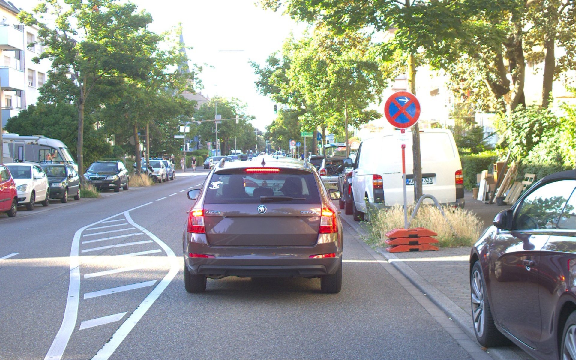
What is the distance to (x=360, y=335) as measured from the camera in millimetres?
8818

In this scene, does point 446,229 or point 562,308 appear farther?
point 446,229

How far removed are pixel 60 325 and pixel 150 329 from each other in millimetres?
860

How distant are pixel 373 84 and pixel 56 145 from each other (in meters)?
27.2

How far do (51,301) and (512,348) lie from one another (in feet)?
16.9

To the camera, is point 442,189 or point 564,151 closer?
point 442,189

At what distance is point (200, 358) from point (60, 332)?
168cm

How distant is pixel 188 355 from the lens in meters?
7.90

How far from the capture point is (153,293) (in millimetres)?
11448

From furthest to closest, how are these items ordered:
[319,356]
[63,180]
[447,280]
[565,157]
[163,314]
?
[63,180], [565,157], [447,280], [163,314], [319,356]

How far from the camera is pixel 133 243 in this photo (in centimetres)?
1770

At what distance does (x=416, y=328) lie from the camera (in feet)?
30.3

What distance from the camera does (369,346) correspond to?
8336mm

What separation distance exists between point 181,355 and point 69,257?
8.12 metres

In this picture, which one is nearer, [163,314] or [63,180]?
[163,314]

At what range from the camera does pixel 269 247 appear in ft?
33.7

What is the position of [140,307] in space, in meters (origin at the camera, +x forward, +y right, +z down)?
(10.39, -1.47, 1.31)

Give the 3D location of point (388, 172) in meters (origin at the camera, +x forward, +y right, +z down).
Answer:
(19.89, 1.98, -0.07)

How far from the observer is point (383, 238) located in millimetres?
17775

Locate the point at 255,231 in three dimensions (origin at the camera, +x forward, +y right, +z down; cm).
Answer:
(1023, -30, 54)

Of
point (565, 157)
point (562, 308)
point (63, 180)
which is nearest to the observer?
point (562, 308)

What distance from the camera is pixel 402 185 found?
19.8 m

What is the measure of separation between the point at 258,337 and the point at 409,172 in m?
11.5
